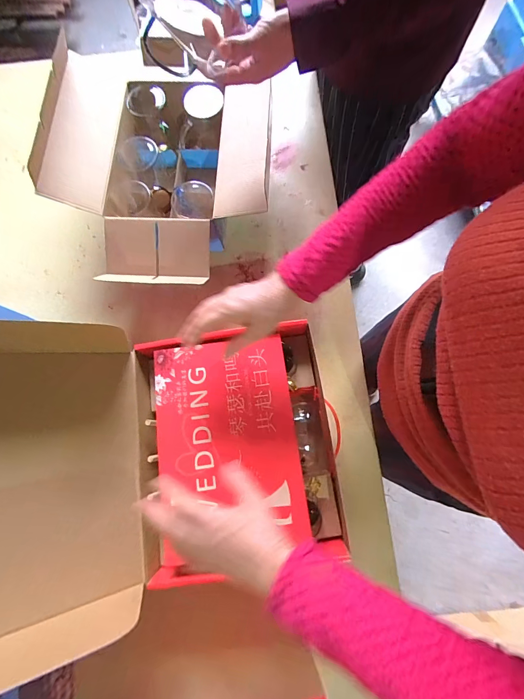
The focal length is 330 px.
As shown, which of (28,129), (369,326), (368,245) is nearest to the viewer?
(368,245)

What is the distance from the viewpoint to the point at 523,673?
244 millimetres

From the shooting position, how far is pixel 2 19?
1.544 meters

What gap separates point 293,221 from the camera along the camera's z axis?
0.685 m

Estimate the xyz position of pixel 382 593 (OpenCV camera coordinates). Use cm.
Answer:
(10.9, 21.7, 29.9)

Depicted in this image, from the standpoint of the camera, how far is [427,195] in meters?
0.330

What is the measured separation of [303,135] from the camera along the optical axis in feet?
2.446

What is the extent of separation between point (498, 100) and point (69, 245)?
0.725 m

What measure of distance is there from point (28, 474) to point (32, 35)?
217.2 cm

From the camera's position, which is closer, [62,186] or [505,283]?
[505,283]

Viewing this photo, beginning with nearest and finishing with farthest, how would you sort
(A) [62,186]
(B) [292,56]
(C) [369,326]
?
(B) [292,56]
(A) [62,186]
(C) [369,326]

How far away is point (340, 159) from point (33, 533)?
878mm

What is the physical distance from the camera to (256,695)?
0.507m

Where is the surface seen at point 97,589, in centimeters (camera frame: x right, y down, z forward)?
(-20.0, 29.3, 42.1)

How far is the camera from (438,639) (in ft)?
0.866

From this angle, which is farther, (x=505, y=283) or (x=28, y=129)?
(x=28, y=129)

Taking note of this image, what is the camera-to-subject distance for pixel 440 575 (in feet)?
3.647

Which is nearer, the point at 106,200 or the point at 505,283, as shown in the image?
the point at 505,283

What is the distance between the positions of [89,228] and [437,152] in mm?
663

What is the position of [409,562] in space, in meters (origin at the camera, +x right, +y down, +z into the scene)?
(0.495, 0.708, 1.114)

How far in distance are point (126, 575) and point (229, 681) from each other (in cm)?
25.9

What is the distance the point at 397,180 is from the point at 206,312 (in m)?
0.255

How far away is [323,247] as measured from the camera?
369 millimetres
